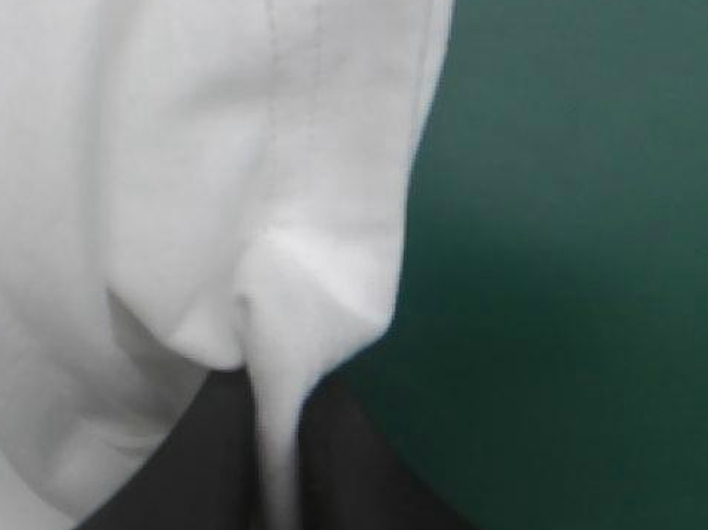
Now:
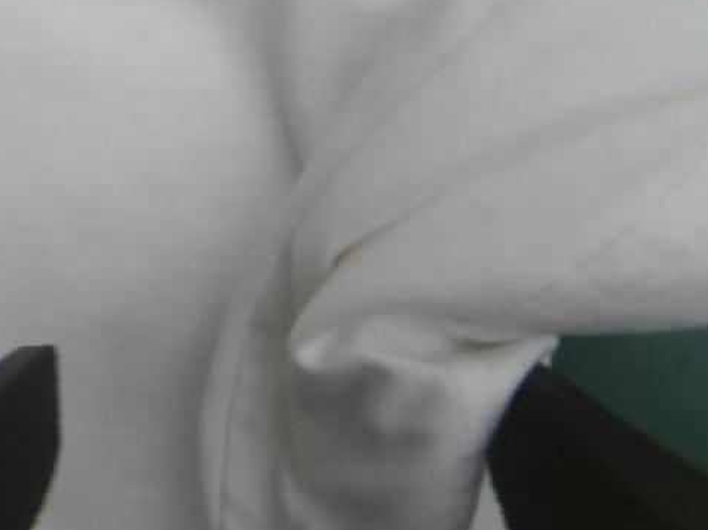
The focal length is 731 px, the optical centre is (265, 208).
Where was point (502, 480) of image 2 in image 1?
on the gripper
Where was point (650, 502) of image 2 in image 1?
on the gripper
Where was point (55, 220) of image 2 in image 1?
out of view
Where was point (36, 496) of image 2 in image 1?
on the gripper
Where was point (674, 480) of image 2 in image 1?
on the gripper
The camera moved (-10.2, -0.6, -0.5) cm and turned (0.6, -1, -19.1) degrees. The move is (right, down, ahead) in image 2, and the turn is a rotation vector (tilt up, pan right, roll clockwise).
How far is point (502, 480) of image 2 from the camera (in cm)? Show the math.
Match in image 1: it moves with the camera, so can't triangulate
Depth by eye ≈ 11.5 cm
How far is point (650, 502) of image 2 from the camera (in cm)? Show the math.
Match in image 1: it moves with the camera, so can't triangulate
Depth by eye ≈ 7.7 cm
